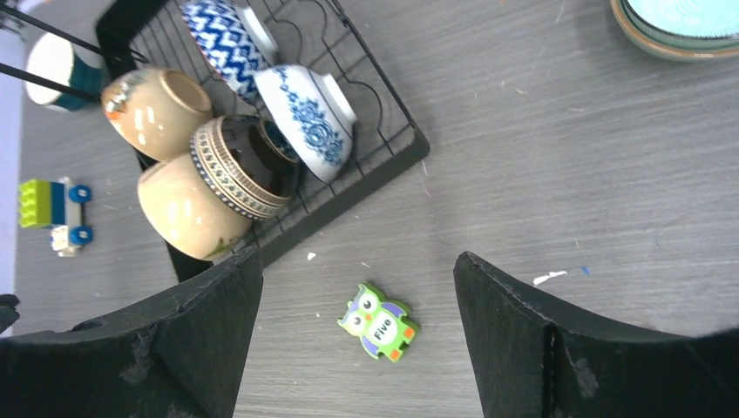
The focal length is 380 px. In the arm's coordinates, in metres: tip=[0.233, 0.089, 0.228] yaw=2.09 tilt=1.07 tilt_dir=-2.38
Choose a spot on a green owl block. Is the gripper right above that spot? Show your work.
Green owl block: at (376, 321)
Going straight down, the gripper lands at: (457, 265)
Offset right in the picture ≈ -0.074 m
Offset up in the picture ≈ -0.052 m
Picture right, in the arm's axes = (cos(yaw), sin(yaw)) = (cos(2.09), sin(2.09)) = (-0.496, 0.868)
Picture up, in the arm's axes = (-sin(yaw), cos(yaw)) = (-0.868, -0.496)
Move = offset right × picture right + offset up × picture up = -0.074 × (-0.496, 0.868) + (-0.052) × (-0.868, -0.496) = (0.082, -0.038) m
Target = tip + move = (0.233, 0.089) + (0.082, -0.038) = (0.315, 0.051) m
Distance to move = √(0.082² + (-0.038)²) = 0.090 m
Lined up (within 0.02 m)? 0.090 ≥ 0.02, so no
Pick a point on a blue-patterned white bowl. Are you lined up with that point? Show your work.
Blue-patterned white bowl: at (237, 43)
Going straight down, the gripper lands at: (457, 265)
Offset right in the picture ≈ -0.178 m
Offset up in the picture ≈ 0.209 m
Picture right, in the arm's axes = (cos(yaw), sin(yaw)) = (cos(2.09), sin(2.09)) = (-0.496, 0.868)
Picture up, in the arm's axes = (-sin(yaw), cos(yaw)) = (-0.868, -0.496)
Move = offset right × picture right + offset up × picture up = -0.178 × (-0.496, 0.868) + 0.209 × (-0.868, -0.496) = (-0.093, -0.258) m
Target = tip + move = (0.233, 0.089) + (-0.093, -0.258) = (0.140, -0.169) m
Distance to move = √((-0.093)² + (-0.258)²) = 0.274 m
Lined up (within 0.02 m)? 0.274 ≥ 0.02, so no
